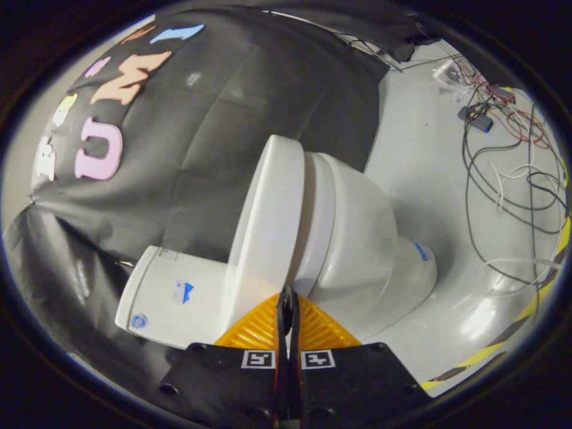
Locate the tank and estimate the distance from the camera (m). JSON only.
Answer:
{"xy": [174, 295], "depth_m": 0.378}

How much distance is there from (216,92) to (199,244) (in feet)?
2.17

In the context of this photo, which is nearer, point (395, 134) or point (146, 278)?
point (146, 278)

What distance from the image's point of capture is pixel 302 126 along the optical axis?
2.060 ft

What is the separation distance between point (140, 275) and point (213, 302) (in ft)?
0.71

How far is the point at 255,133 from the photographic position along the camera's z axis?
60.8cm

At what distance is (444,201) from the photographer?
0.36 meters

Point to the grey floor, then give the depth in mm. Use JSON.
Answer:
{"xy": [424, 161], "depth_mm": 444}

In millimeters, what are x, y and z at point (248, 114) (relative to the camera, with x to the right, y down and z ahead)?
(-128, -390, 576)

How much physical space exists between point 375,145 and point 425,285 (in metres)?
0.64

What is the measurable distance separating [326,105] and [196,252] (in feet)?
2.74

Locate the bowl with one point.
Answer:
(364, 243)

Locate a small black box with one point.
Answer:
(478, 120)

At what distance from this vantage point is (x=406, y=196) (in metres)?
0.49

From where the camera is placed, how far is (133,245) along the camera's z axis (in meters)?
0.65

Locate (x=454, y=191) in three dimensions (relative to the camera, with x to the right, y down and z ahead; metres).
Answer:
(0.400, -0.069, 0.332)

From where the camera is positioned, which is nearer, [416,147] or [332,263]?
[332,263]

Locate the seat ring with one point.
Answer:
[320,214]

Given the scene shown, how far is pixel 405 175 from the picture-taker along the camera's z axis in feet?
1.68

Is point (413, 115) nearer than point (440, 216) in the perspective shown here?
No

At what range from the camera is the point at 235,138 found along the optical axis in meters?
0.60

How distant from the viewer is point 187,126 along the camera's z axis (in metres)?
0.55
